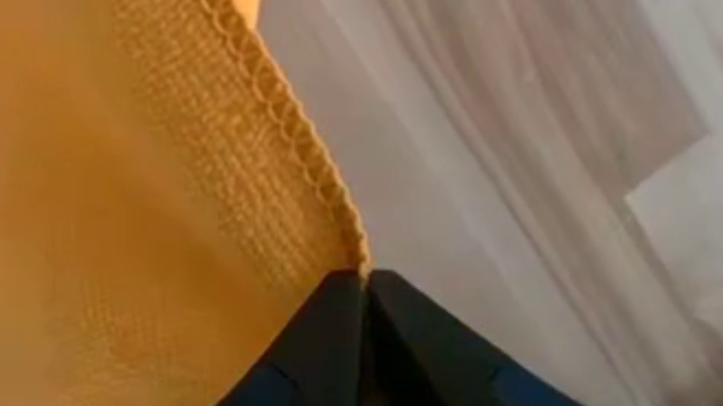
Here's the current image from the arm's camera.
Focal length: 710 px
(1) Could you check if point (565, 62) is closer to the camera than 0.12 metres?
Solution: no
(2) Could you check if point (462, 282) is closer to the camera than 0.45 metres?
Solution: yes
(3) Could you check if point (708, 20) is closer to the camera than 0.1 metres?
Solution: no
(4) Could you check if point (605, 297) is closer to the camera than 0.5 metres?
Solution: yes
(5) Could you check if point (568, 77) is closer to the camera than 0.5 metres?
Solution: yes
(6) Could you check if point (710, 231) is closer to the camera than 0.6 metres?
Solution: yes
